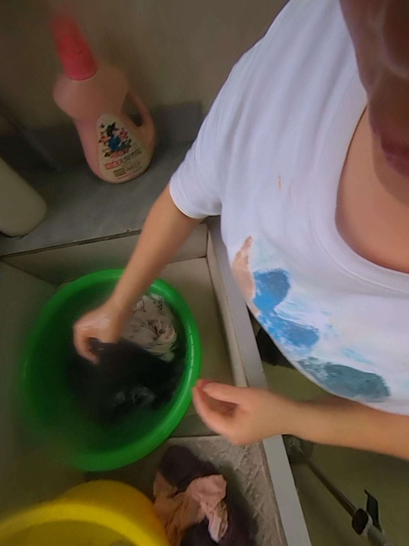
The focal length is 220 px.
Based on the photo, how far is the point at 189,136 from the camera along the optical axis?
51.6 cm

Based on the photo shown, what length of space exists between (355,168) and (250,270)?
0.501 feet

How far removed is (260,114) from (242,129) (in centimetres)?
2.0

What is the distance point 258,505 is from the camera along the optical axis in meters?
0.330

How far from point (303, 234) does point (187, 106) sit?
0.457m

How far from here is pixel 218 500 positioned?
12.50 inches

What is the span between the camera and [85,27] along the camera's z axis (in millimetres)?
301

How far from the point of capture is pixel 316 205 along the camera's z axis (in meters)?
0.165

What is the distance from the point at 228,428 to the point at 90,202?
0.493 meters

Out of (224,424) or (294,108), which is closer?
(294,108)

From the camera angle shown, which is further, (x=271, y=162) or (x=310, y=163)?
(x=271, y=162)

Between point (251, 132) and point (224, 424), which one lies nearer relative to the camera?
point (251, 132)

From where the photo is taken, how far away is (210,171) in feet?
0.837

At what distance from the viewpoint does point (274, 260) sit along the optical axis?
23.7cm

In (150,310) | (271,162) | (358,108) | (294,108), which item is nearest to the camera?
(358,108)

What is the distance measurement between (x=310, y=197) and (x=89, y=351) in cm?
39.0

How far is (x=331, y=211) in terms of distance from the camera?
15.5 cm

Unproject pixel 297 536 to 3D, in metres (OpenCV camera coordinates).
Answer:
(0.231, 0.650, 0.544)

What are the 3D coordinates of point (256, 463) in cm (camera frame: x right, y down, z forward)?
(8.0, 29.5, 34.1)

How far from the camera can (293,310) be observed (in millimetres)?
247

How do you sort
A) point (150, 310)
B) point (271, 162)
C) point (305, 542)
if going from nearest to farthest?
point (271, 162)
point (150, 310)
point (305, 542)

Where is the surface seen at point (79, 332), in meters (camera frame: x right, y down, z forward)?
(-0.205, 0.097, 0.360)

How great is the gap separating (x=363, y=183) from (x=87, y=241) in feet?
1.559
